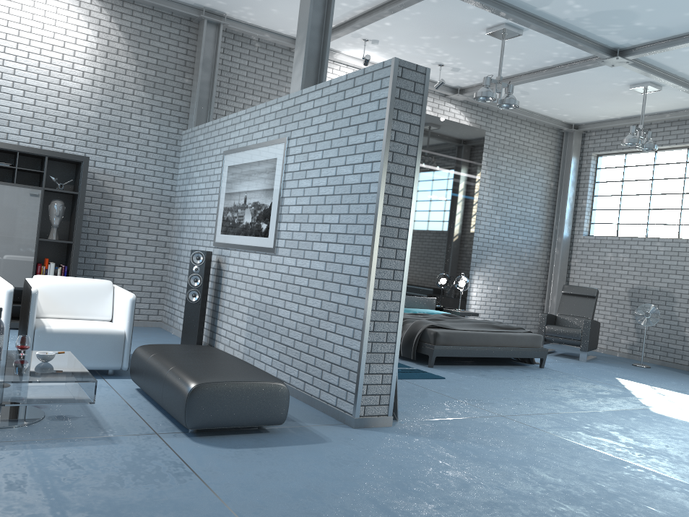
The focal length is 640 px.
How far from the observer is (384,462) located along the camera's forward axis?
11.9 feet

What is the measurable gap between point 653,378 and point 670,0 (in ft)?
15.5

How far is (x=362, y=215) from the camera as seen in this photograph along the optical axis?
444cm

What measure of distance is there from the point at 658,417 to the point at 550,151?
22.5ft

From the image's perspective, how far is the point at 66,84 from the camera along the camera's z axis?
289 inches

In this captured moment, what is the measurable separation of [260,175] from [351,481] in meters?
3.38

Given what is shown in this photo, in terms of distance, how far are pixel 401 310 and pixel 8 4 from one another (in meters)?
5.75

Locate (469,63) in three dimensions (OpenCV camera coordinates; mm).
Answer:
(1729, -2701, 8909)

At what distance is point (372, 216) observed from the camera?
4342 millimetres

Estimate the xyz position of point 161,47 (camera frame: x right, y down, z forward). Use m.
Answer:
(-2.26, -2.61, 7.89)

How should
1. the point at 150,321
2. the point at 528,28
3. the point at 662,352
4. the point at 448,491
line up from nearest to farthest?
the point at 448,491 → the point at 528,28 → the point at 150,321 → the point at 662,352

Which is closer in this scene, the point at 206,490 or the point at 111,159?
the point at 206,490

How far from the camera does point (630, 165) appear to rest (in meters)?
11.1

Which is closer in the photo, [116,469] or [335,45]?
[116,469]

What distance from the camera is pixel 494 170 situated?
11003 millimetres

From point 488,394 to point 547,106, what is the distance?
6.31 metres

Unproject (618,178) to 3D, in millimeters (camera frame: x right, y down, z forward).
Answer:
(4814, -1402, 11296)

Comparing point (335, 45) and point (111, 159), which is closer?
point (111, 159)

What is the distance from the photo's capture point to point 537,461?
401 centimetres

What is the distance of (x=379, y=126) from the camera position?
4.37 metres

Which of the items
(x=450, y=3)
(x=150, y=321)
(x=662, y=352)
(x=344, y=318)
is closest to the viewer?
(x=344, y=318)

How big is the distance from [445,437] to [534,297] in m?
7.91

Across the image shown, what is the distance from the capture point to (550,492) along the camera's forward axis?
11.3 ft
